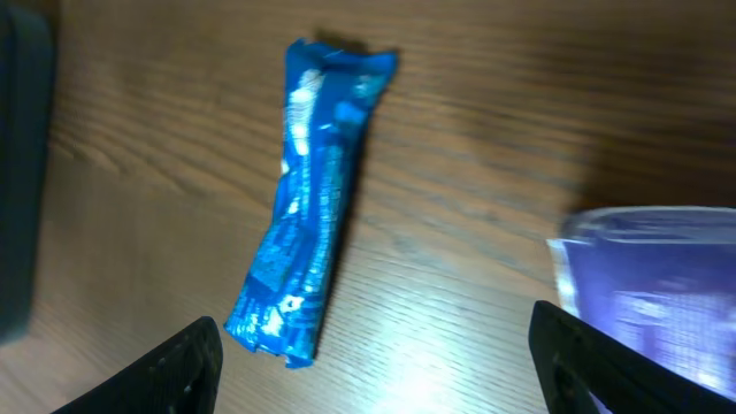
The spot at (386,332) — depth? Approx. 22.1 cm.
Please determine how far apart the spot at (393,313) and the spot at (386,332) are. Approx. 1.3 cm.
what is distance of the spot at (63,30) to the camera Approx. 32.4 cm.
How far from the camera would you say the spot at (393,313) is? Approx. 21.9 cm.
